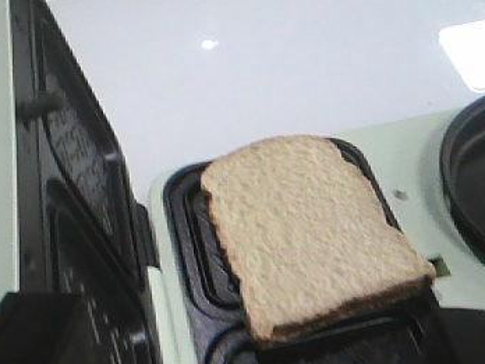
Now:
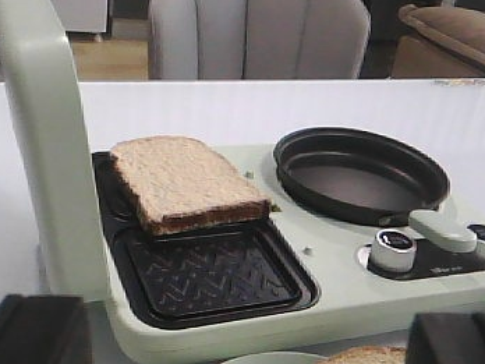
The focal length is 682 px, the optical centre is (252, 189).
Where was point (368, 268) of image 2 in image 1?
out of view
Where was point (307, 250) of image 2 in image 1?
out of view
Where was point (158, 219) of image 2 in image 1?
[266, 334]
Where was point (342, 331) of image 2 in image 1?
out of view
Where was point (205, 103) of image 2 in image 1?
out of view
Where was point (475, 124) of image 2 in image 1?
out of view
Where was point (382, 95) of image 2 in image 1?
out of view
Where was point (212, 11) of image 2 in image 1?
out of view
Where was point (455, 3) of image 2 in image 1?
out of view
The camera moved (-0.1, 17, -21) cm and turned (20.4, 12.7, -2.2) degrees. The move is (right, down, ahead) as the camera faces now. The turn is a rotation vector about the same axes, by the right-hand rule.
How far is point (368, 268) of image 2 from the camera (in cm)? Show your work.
In image 1: out of view, so can't triangulate
Depth ≈ 52.2 cm
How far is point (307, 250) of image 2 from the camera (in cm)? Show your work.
In image 1: out of view, so can't triangulate
Depth ≈ 53.3 cm
